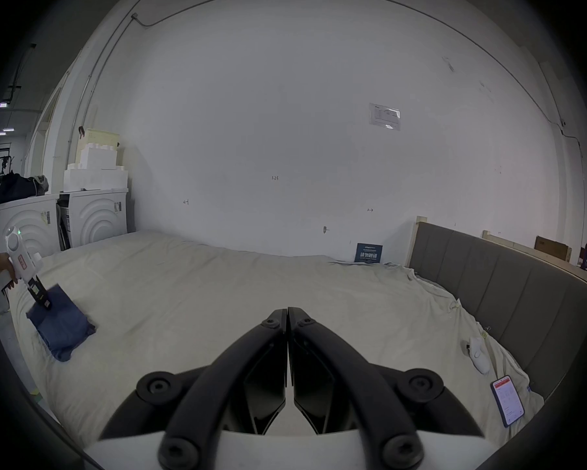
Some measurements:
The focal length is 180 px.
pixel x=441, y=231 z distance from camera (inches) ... 29.3
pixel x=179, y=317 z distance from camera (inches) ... 16.8
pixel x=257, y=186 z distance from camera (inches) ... 43.7
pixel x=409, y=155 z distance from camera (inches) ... 38.8
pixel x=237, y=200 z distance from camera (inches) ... 44.8
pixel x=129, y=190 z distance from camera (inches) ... 46.5
